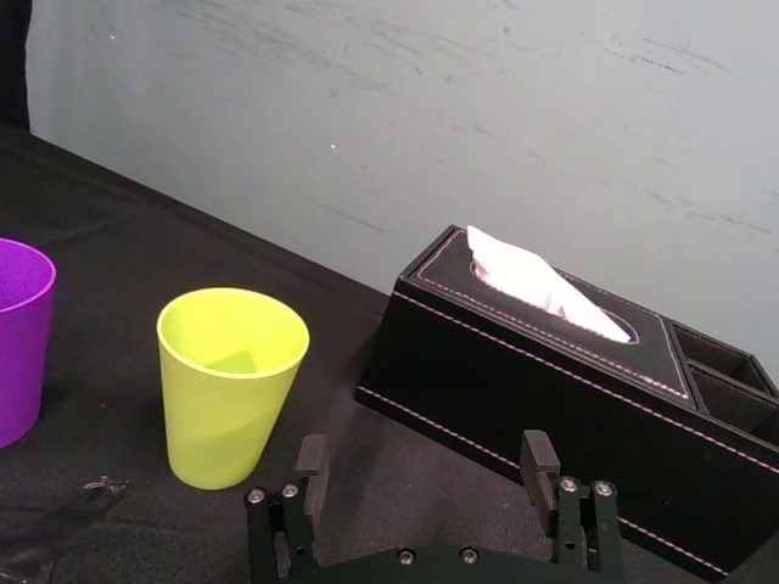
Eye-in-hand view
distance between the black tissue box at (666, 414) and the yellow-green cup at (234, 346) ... 22 centimetres
